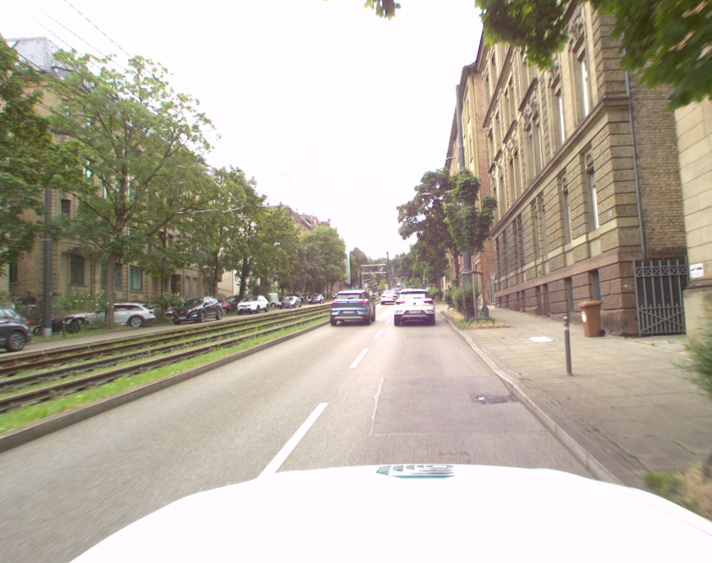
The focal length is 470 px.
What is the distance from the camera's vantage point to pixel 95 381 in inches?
356

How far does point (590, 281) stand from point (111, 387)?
39.8 ft

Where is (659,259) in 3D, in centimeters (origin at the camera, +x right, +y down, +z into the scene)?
(755, -53, 1093)

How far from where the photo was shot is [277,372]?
364 inches

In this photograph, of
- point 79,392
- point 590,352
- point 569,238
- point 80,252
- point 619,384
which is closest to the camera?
point 619,384

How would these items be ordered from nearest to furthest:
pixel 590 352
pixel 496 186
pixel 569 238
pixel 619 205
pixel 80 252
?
pixel 590 352 < pixel 619 205 < pixel 569 238 < pixel 496 186 < pixel 80 252

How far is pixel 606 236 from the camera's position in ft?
39.3

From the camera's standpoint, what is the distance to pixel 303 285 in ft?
232

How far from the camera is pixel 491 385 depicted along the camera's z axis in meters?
7.42

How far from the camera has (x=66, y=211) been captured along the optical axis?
1336 inches

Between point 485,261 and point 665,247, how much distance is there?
76.0 ft

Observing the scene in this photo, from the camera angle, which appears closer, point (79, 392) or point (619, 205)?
point (79, 392)

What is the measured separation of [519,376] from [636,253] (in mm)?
6162

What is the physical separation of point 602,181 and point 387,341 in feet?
25.4

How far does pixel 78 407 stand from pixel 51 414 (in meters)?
0.27

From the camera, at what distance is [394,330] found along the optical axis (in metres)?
17.9

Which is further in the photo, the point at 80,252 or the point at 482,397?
the point at 80,252

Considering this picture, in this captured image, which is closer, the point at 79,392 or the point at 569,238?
the point at 79,392

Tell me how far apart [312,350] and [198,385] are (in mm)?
4349

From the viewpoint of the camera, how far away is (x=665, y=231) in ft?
36.6

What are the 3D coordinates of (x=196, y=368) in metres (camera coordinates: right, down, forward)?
(-2.89, 1.60, 9.22)

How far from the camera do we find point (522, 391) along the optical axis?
244 inches

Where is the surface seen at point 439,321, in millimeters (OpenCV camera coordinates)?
(4012, 1831, 21766)
